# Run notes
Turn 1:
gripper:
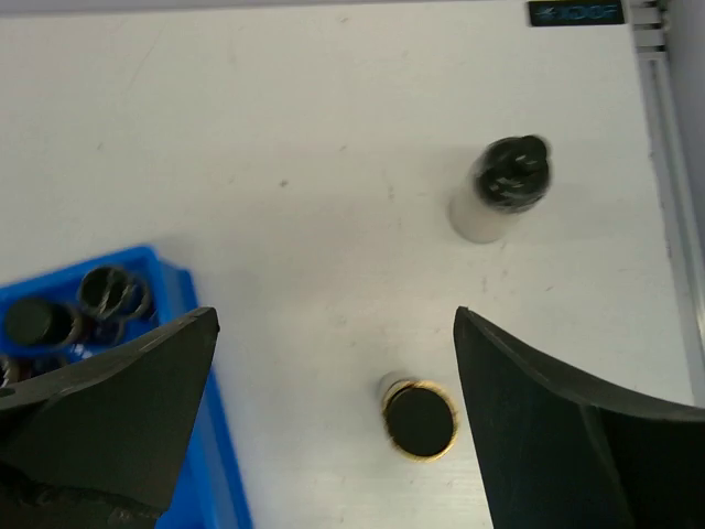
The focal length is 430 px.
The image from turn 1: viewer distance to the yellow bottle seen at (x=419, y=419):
244 mm
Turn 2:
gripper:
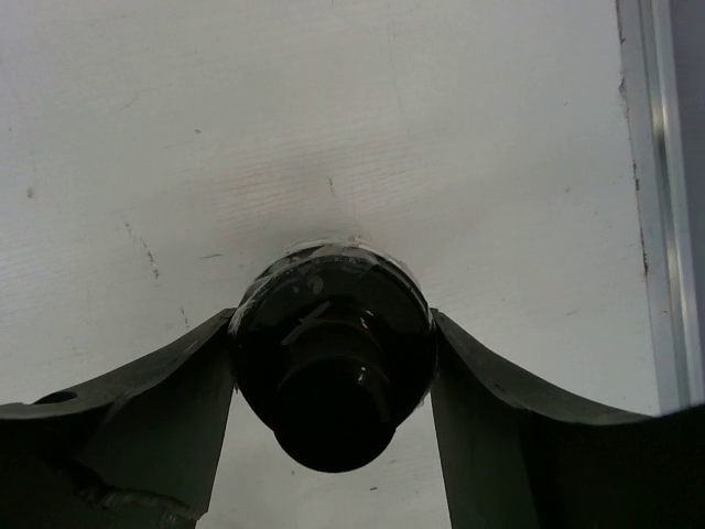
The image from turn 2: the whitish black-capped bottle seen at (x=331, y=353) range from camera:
100 mm
